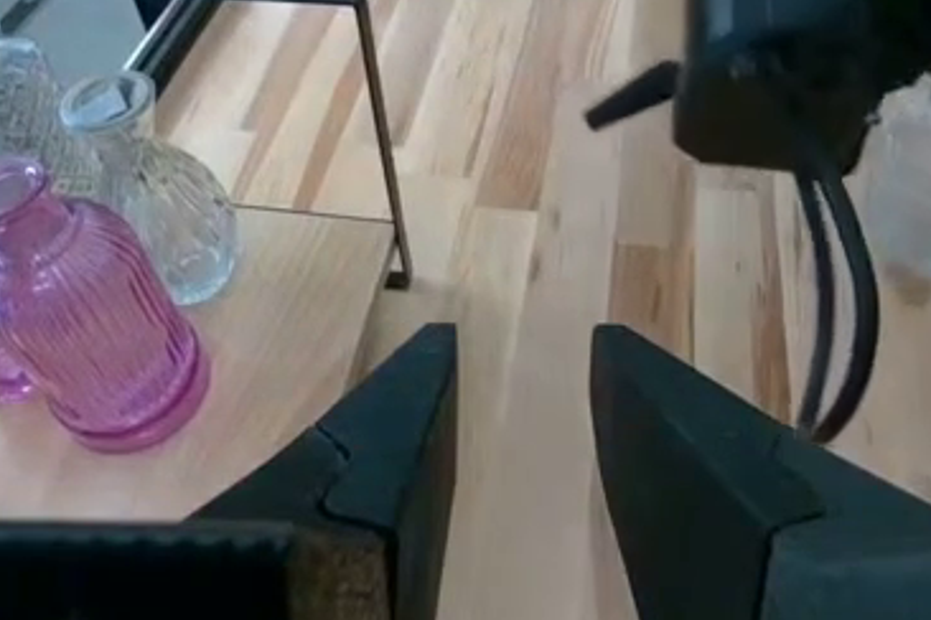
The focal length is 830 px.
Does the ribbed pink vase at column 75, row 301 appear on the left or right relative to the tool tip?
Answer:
left
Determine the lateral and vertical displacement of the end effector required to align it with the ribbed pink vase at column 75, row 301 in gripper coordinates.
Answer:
14.8 cm left; 7.2 cm down
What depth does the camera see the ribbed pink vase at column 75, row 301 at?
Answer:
about 29.2 cm
